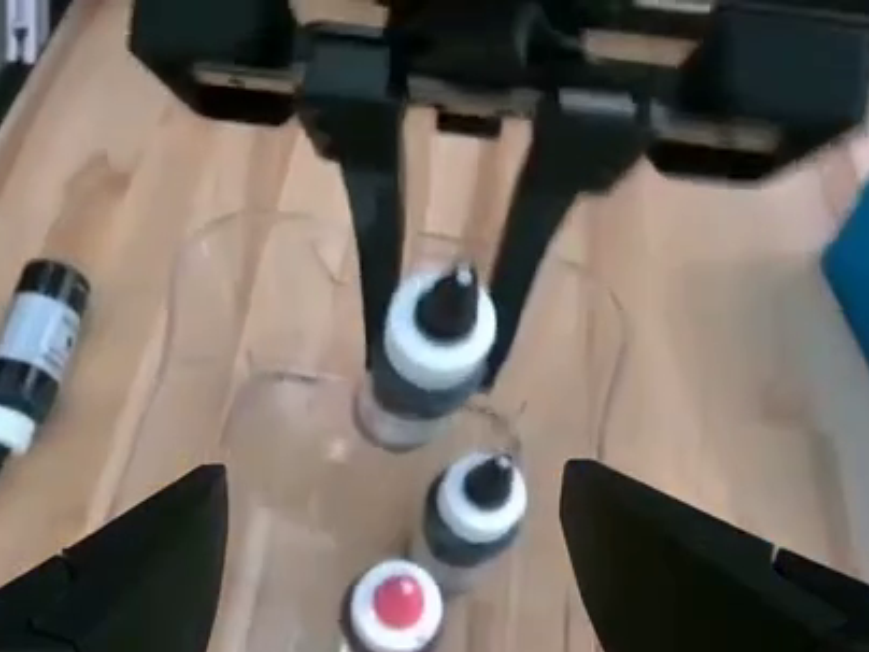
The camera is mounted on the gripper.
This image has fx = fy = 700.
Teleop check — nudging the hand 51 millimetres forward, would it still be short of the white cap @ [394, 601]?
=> Yes.
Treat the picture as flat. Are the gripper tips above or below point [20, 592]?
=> Above.
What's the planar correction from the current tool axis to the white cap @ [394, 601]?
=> Right: 4 millimetres, then down: 78 millimetres.
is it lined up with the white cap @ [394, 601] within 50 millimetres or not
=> No.
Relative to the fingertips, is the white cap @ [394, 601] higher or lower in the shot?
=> Lower.
